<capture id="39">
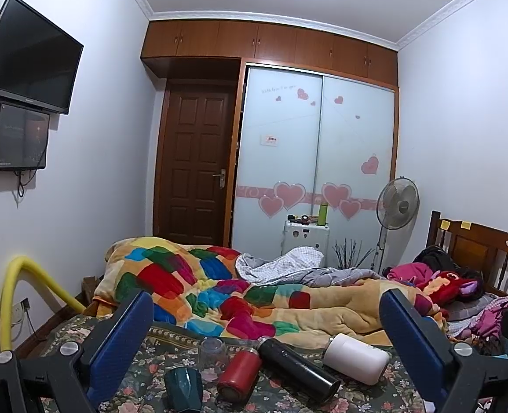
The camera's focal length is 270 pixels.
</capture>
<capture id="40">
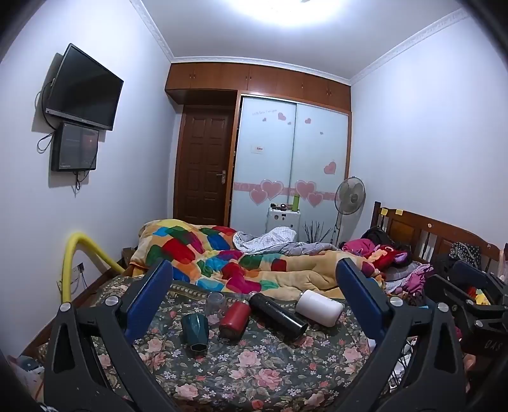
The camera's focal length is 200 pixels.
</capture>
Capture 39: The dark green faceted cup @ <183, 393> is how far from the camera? about 37.3 cm
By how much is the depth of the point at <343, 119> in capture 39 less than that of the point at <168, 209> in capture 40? 66.3 cm
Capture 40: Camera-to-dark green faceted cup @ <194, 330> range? about 38.3 cm
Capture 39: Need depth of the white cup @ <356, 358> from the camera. about 47.0 cm
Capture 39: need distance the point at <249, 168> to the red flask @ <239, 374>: about 207.5 cm
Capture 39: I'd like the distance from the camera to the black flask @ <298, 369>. about 46.2 cm
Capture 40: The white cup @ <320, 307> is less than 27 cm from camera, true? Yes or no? no
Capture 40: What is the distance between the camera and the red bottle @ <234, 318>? about 44.9 cm
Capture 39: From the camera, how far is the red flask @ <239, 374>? about 44.0 cm
